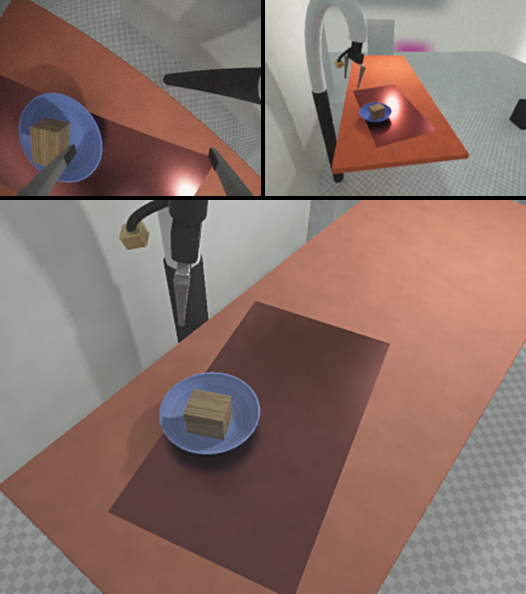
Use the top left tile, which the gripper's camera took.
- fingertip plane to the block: 69 mm
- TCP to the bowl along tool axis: 128 mm
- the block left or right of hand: Left
